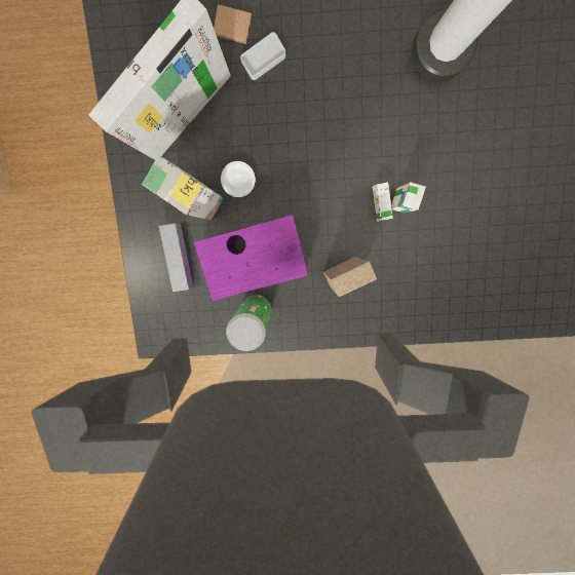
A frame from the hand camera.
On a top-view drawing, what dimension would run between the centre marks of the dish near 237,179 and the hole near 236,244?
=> 10 cm
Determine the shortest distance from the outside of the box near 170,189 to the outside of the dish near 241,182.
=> 1 cm
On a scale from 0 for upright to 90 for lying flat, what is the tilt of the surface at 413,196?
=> 89 degrees
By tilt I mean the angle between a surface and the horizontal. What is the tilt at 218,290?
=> 0 degrees
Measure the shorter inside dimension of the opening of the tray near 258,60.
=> 3 cm
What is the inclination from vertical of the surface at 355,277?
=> 90 degrees
